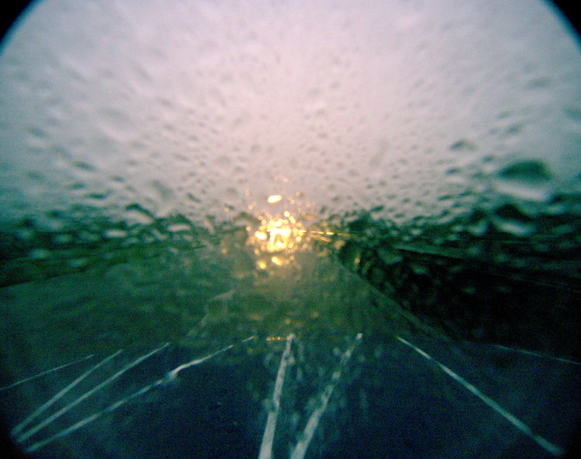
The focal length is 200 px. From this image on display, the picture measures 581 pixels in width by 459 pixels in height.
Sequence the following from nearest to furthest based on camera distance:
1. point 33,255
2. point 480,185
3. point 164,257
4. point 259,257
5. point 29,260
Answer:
1. point 259,257
2. point 164,257
3. point 480,185
4. point 29,260
5. point 33,255

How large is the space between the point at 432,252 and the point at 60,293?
10693mm

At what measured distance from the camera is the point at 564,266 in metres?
2.55

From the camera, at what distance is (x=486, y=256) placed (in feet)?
11.7

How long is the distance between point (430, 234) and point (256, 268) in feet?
84.7

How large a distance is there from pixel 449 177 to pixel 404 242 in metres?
24.3

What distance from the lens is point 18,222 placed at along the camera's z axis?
42411mm

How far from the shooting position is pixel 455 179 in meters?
23.7

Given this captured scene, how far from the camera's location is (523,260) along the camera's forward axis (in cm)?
299

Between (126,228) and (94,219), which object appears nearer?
(94,219)

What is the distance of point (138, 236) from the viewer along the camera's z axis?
2029 inches

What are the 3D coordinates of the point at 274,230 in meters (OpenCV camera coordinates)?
(-4.51, -0.42, 53.97)

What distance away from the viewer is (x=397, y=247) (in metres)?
6.41

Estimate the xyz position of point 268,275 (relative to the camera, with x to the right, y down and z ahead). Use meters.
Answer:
(-0.79, 1.48, 6.89)

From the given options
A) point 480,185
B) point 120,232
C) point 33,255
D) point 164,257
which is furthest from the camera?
point 120,232

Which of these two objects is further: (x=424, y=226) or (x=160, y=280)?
(x=424, y=226)

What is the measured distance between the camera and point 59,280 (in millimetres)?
8158

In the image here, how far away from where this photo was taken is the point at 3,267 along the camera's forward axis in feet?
56.7

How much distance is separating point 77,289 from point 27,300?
1107mm

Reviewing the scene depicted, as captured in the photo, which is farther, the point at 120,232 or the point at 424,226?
the point at 120,232

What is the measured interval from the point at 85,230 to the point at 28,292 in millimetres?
46289

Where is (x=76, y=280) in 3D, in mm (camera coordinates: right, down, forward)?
(-8597, 1937, 8157)

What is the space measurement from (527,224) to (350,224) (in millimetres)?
46214
